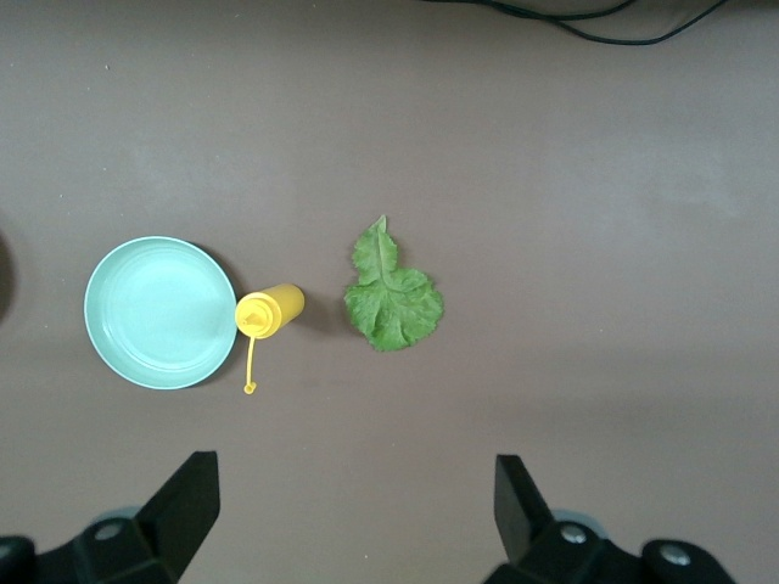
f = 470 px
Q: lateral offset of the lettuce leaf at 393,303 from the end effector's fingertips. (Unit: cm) 1.6 cm right to line up with the lettuce leaf at 393,303.
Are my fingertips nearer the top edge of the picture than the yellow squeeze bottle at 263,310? No.
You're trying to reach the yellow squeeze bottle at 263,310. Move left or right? left
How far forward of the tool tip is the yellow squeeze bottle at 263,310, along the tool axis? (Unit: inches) About 12.1 in.
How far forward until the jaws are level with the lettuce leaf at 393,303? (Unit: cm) Something like 44.3 cm.
